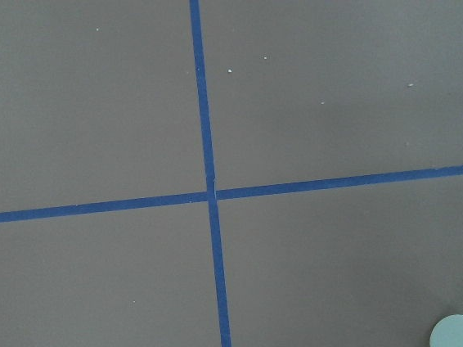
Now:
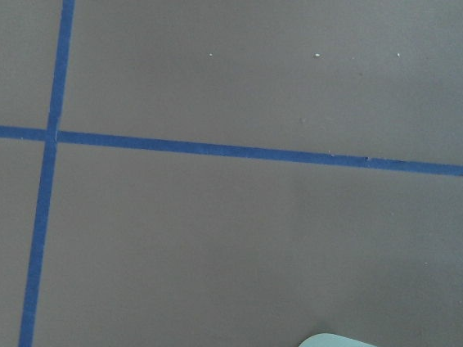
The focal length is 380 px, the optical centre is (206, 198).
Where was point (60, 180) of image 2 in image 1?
[225, 229]
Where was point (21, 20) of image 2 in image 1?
[167, 107]
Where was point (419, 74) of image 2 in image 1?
out of view
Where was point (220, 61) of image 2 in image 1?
[331, 108]
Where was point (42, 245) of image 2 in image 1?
[223, 282]
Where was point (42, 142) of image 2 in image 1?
[206, 202]
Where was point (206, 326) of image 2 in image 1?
[359, 322]
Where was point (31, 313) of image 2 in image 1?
[226, 335]
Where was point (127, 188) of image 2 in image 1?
[277, 226]
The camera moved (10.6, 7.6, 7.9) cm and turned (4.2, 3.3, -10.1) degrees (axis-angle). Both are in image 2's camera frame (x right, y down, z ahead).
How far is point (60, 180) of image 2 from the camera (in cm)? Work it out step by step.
In image 1: (225, 229)
Lens distortion: small
Corrected for the turn = (225, 229) rotated by (-4.2, -3.3, 10.1) degrees = (195, 258)
Parallax in x = 195 - 60 = 135 px
Pixels from centre = 195 - 206 = -11 px
Depth = (focal length * move right - pixels from centre * move ahead) / parallax = (380 * 10.6 - (-11) * 7.9) / 135 = (4028 - (-86.9)) / 135 = 4114.9 / 135 = 30.5 cm
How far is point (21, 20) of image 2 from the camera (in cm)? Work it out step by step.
In image 1: (167, 107)
Lens distortion: small
Corrected for the turn = (167, 107) rotated by (-4.2, -3.3, 10.1) degrees = (160, 128)
Parallax in x = 160 - 21 = 139 px
Pixels from centre = 160 - 206 = -46 px
Depth = (focal length * move right - pixels from centre * move ahead) / parallax = (380 * 10.6 - (-46) * 7.9) / 139 = (4028 - (-363.4)) / 139 = 4391.4 / 139 = 31.6 cm
